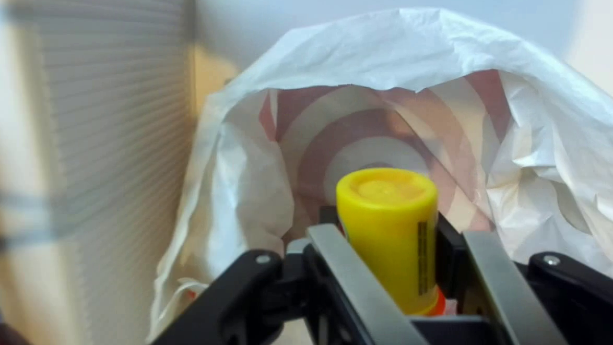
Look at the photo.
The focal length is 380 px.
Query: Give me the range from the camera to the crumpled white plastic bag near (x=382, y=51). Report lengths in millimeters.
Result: I'd say 226 millimeters.
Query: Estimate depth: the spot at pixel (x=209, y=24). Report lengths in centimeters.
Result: It's 29.2 centimeters away.
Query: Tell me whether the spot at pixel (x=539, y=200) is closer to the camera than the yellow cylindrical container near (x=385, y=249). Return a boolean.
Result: False
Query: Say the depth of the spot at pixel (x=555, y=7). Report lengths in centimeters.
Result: Somewhere near 27.2 centimeters.
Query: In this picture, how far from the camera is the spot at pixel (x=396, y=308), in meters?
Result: Close to 0.086 meters.
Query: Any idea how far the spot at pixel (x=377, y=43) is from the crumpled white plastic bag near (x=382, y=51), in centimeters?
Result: The distance is about 0.6 centimeters.
